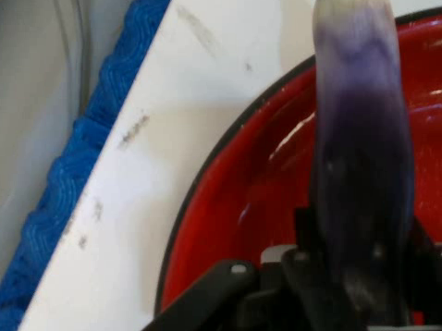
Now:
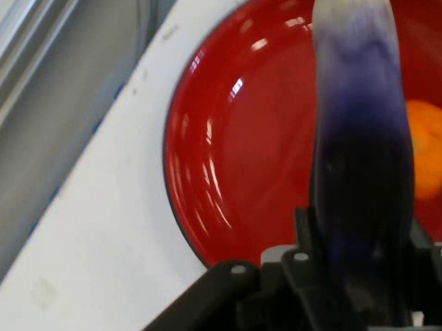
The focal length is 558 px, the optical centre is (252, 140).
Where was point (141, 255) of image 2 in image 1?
out of view
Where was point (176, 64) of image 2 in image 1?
[150, 181]
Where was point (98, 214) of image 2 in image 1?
out of view
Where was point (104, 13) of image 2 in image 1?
[14, 54]
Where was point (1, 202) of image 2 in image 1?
out of view
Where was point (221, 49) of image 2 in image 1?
[239, 164]
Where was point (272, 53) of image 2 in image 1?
hidden
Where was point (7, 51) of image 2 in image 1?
out of view
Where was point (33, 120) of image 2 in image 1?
out of view
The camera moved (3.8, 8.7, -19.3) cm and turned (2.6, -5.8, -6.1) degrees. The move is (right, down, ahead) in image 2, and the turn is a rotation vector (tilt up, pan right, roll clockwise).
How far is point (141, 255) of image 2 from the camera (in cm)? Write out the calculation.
Same point in image 1: out of view, so can't triangulate
Estimated depth: about 43.0 cm
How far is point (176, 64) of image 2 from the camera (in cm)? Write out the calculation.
Same point in image 1: (150, 181)
Lens distortion: small
With the camera's turn undone = (150, 181) rotated by (-2.6, 5.8, 6.1) degrees = (202, 198)
Shift in y = 198 - 64 = 134 px
Pixels from centre = 198 - 140 = 58 px
Depth = (focal length * move down - pixels from centre * move ahead) / shift = (558 * 8.7 - 58 * (-19.3)) / 134 = (4854.6 - (-1119.4)) / 134 = 5974 / 134 = 44.6 cm
